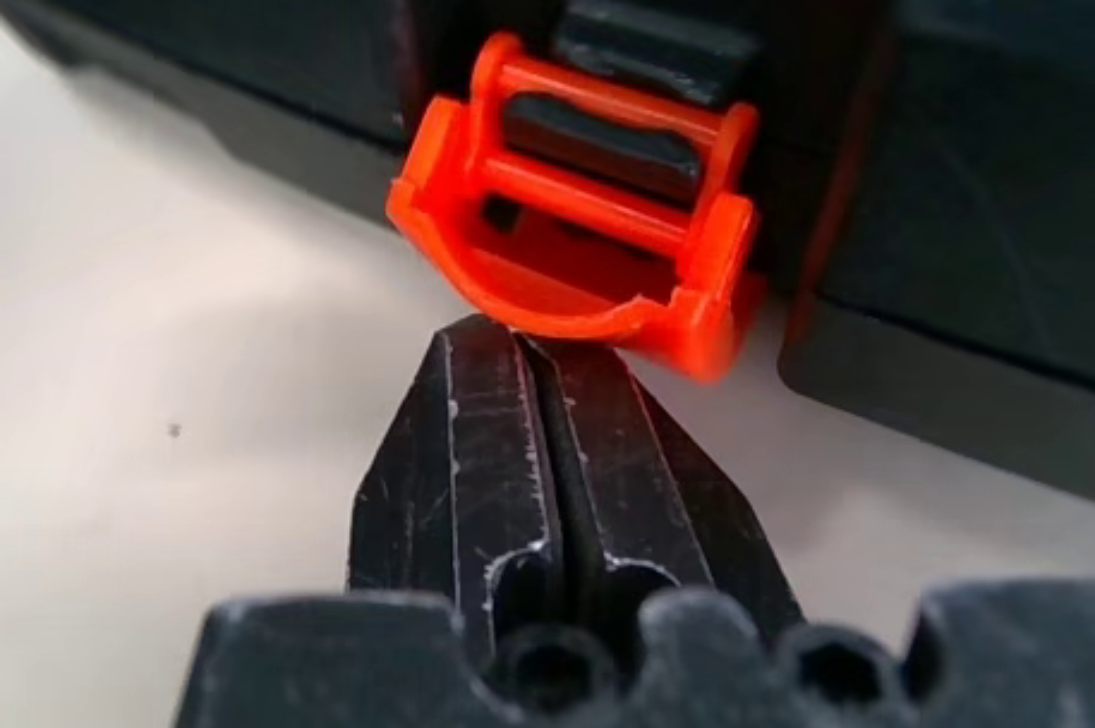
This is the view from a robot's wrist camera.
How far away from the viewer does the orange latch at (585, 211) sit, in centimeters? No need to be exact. About 8 centimeters from the camera.
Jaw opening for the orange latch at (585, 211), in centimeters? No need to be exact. 3 centimeters
